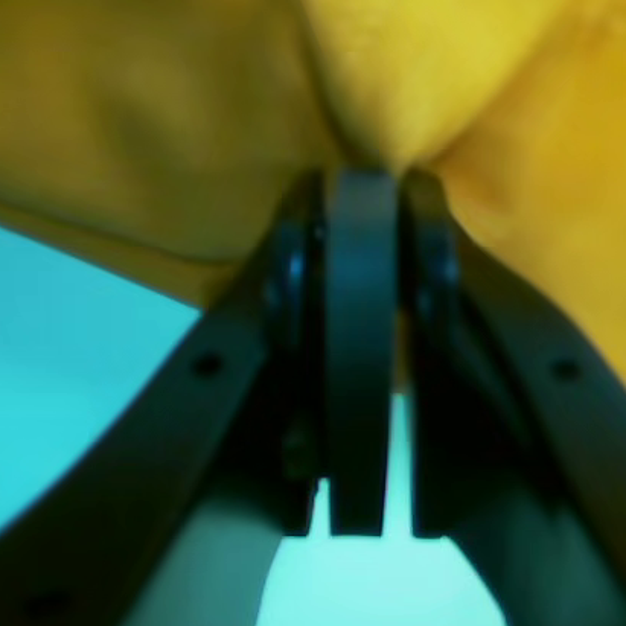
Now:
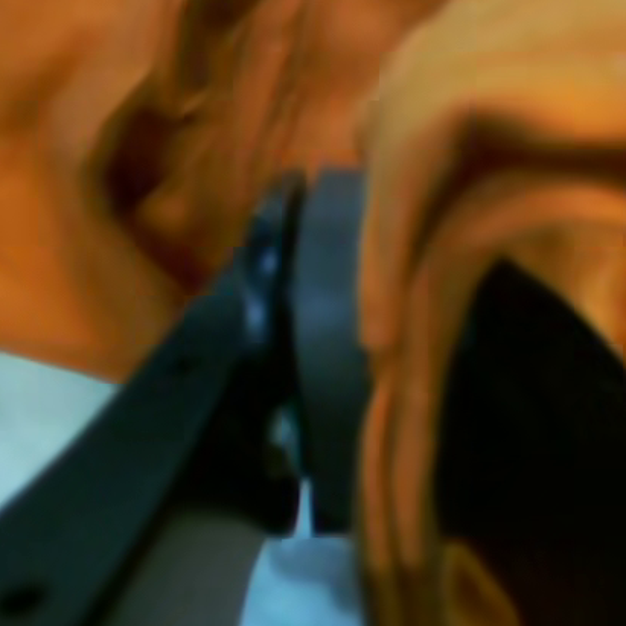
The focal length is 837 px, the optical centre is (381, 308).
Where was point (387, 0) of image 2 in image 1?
out of view
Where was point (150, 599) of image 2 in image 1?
on the gripper
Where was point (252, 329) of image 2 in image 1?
on the gripper
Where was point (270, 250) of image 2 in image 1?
on the gripper
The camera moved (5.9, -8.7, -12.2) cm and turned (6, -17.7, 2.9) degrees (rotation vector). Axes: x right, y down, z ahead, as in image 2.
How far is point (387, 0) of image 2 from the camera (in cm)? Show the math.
Match in image 1: out of view, so can't triangulate
Depth by eye ~ 20.7 cm
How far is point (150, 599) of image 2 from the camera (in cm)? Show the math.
Match in image 1: it moves with the camera, so can't triangulate
Depth by eye ~ 6.3 cm
